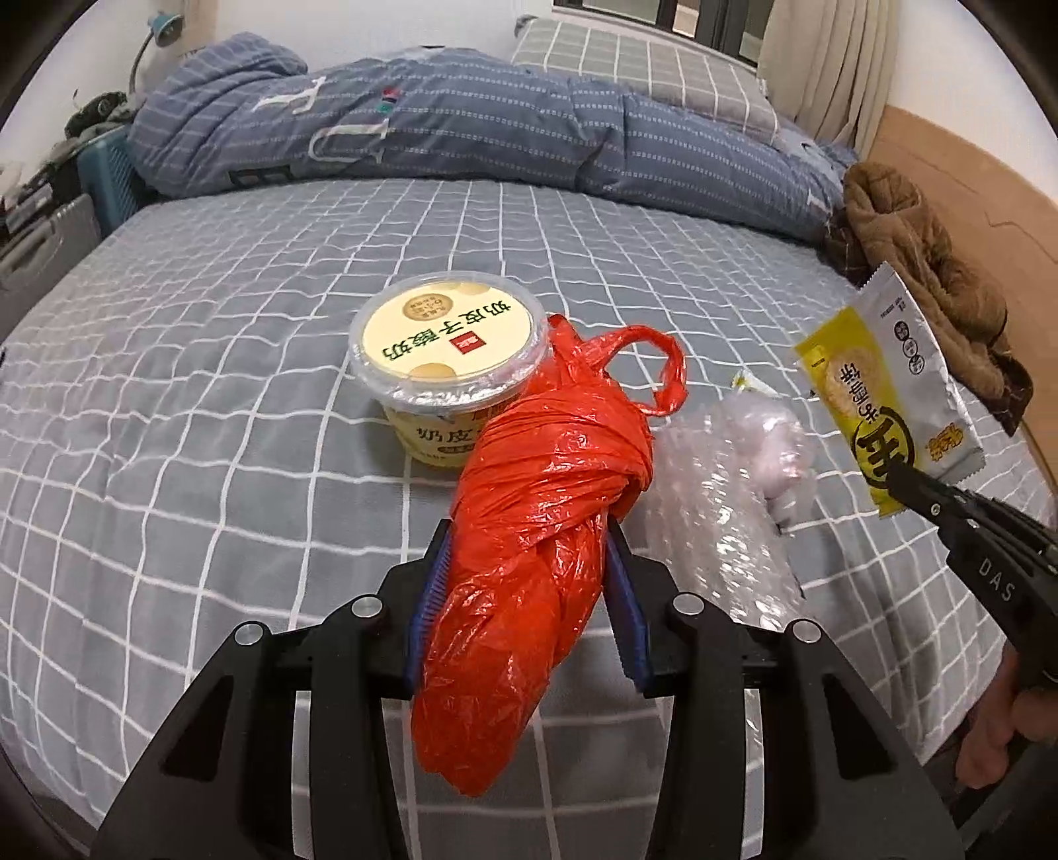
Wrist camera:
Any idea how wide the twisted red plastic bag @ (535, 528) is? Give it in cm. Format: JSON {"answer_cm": 4.3}
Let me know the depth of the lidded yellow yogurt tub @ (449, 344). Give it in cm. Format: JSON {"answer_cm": 16.0}
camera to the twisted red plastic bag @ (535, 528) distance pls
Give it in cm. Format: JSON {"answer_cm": 9.5}
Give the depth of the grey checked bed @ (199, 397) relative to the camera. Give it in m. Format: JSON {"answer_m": 0.197}
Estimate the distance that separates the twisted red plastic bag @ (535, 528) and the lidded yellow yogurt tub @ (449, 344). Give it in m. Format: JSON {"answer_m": 0.094}
